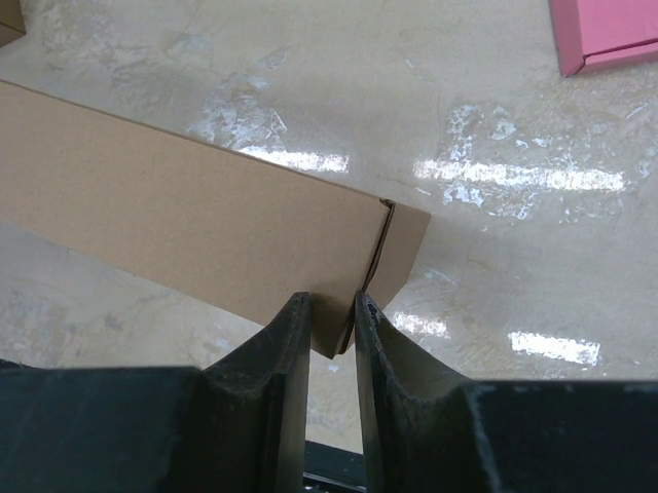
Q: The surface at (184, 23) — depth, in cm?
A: 36.3 cm
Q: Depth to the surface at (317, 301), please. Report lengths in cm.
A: 14.7 cm
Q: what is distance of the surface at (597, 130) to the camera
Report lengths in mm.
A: 277 mm
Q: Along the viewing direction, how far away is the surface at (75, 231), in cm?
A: 17.4 cm
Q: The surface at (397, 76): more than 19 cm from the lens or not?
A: Yes
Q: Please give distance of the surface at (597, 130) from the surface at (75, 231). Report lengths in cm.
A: 32.0 cm
